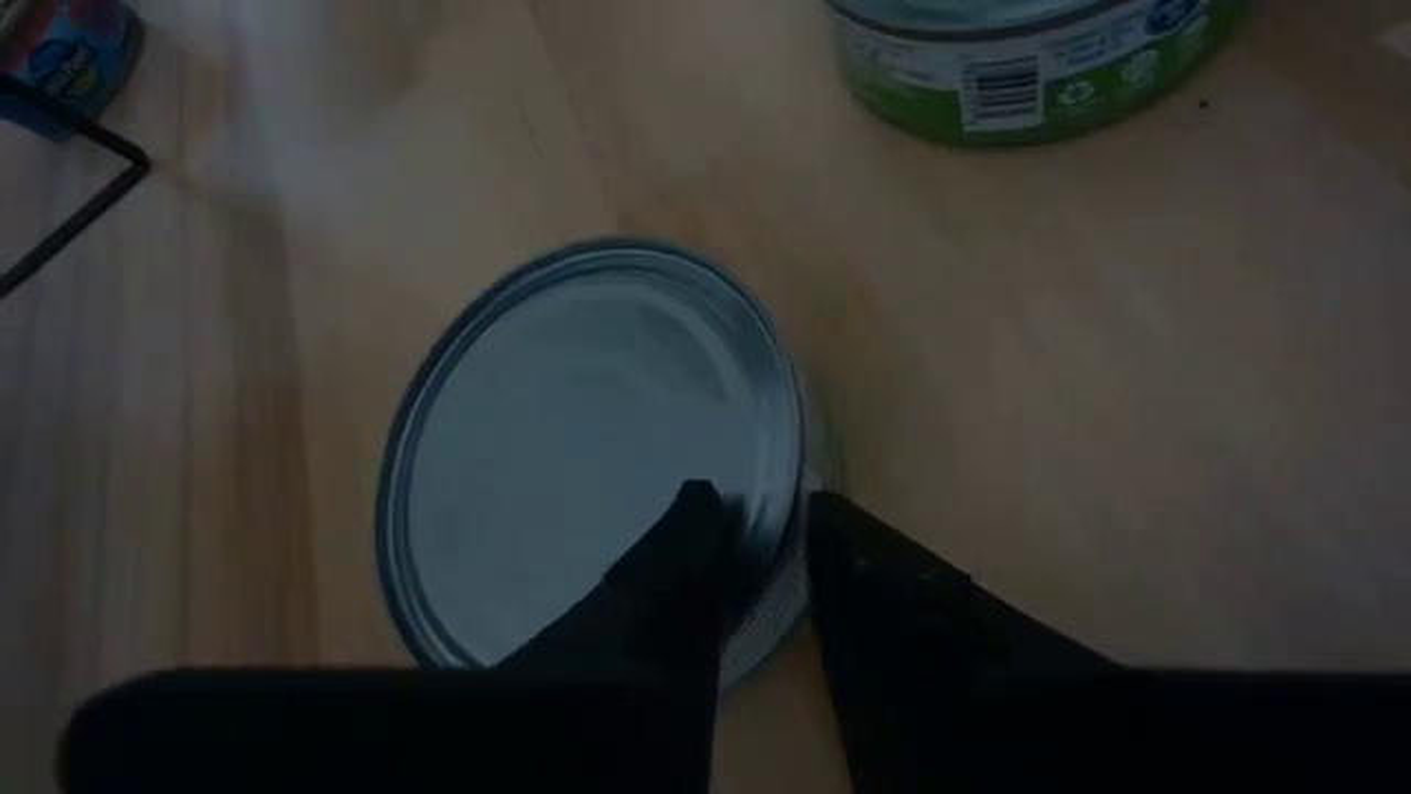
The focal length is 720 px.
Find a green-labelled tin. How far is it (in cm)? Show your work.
Location: (986, 73)
Endpoints: (845, 72), (1191, 72)
Size in the image = 1191 - 845 = 346 px
Real size: about 6.3 cm
Depth = focal length * real size / size in the image = 720 * 6.3 / 346 = 13.1 cm
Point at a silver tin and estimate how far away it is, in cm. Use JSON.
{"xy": [609, 384], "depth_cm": 12.5}
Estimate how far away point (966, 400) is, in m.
0.13
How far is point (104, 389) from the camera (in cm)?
25.0
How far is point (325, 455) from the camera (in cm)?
19.5
